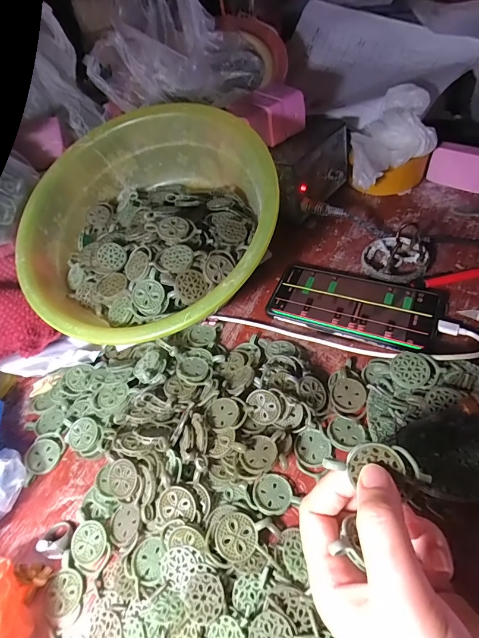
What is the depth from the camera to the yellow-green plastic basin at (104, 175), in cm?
36.9
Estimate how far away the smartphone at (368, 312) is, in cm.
36.7
